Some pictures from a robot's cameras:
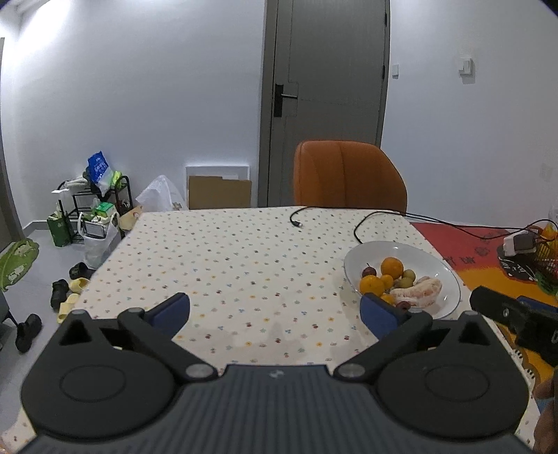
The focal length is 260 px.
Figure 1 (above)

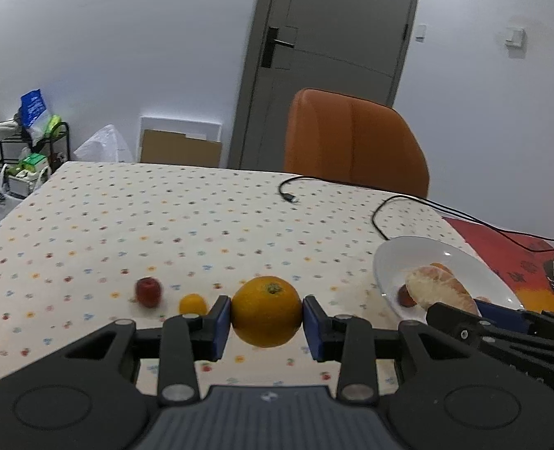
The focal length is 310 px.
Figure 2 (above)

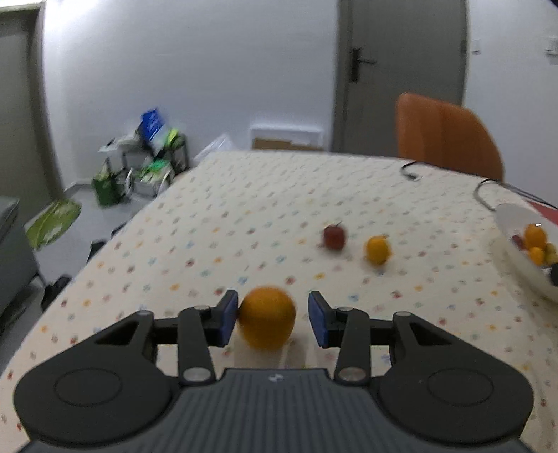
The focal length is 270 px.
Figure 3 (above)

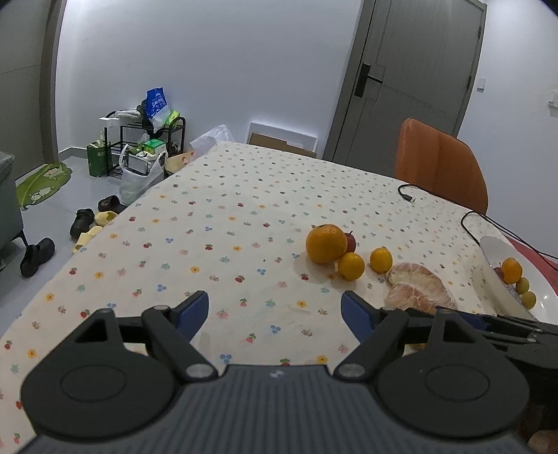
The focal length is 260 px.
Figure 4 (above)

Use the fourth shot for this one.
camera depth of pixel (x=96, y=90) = 5 feet
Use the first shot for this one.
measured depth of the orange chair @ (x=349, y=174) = 3 feet
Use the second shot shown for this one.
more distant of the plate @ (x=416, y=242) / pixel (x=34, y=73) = Pixel (x=34, y=73)
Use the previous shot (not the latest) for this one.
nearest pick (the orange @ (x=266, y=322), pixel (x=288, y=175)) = The orange @ (x=266, y=322)
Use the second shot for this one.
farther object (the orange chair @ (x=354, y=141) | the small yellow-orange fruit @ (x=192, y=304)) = The orange chair
